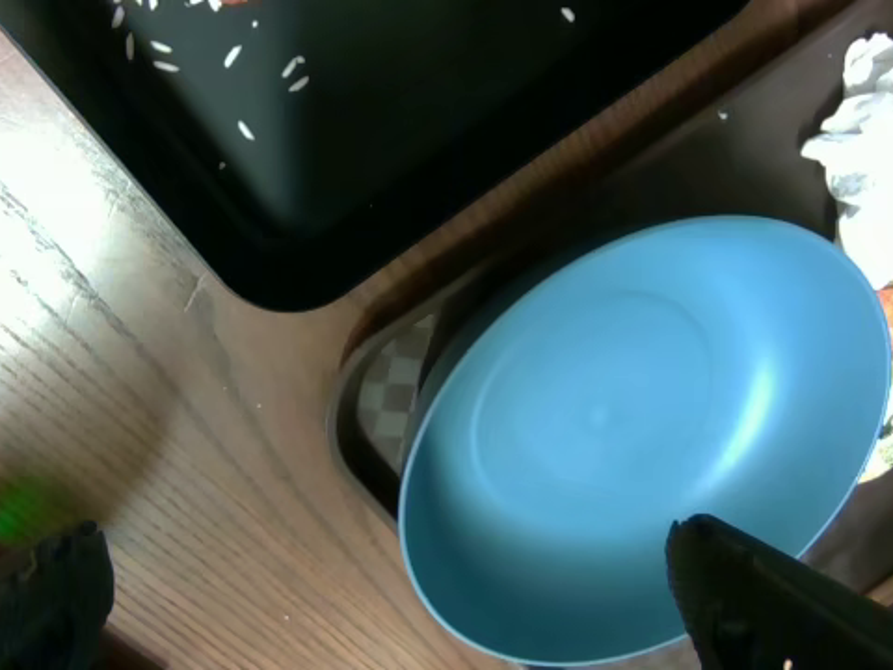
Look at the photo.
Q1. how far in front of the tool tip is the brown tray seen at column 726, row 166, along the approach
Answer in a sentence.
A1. To be level with the brown tray seen at column 726, row 166, the gripper must still advance 16.9 centimeters.

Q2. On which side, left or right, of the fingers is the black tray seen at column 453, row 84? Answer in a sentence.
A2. The lateral correction needed for the black tray seen at column 453, row 84 is to the right.

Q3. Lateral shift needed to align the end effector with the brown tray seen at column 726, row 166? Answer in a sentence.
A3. The TCP must translate sideways to align with the brown tray seen at column 726, row 166, by 13.4 centimeters right.

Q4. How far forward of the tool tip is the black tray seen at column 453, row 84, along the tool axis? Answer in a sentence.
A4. Along the tool axis, the black tray seen at column 453, row 84 sits beyond the tool tip by 14.7 centimeters.

